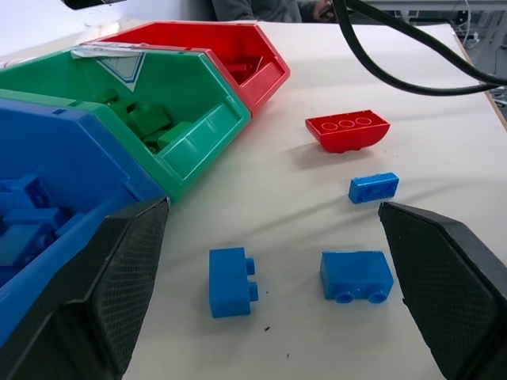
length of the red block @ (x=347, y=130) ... 6.1 cm
